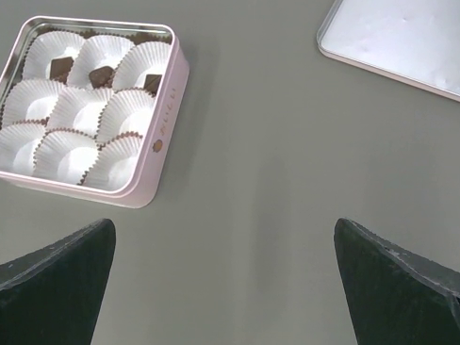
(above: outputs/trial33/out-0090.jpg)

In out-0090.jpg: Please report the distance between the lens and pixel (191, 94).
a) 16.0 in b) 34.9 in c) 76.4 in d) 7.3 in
a
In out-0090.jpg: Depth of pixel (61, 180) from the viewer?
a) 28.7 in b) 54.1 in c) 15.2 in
c
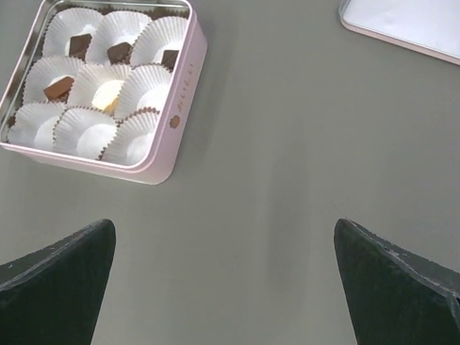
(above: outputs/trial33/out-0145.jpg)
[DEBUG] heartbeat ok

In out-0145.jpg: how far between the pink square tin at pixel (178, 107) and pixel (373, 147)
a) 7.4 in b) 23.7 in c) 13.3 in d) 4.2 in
a
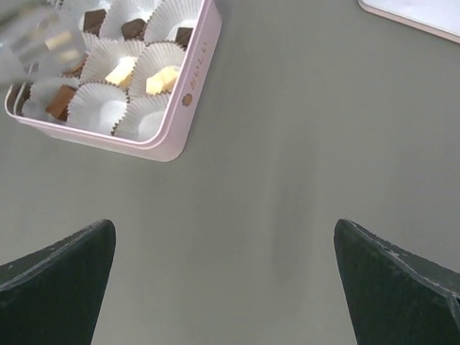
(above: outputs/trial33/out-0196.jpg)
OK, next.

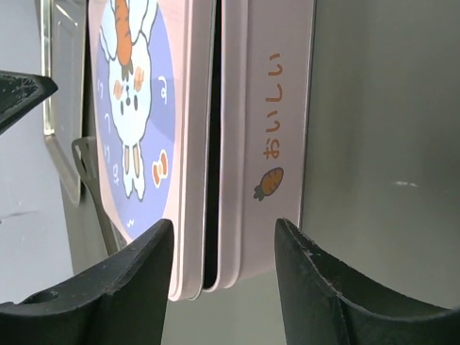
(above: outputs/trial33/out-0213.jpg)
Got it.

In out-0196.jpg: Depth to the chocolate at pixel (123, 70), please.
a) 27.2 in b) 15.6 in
b
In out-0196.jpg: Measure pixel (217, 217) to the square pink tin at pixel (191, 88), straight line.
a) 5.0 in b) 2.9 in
a
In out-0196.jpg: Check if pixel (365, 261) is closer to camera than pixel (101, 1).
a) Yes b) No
a
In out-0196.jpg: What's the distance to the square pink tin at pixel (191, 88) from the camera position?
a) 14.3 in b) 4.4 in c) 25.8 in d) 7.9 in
a
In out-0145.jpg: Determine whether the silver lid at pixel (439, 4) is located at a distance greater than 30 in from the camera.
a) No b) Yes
a
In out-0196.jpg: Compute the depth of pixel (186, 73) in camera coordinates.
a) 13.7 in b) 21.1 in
a
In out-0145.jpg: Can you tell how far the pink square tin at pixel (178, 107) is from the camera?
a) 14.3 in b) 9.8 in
a
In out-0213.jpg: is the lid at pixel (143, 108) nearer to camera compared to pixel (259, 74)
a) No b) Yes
a
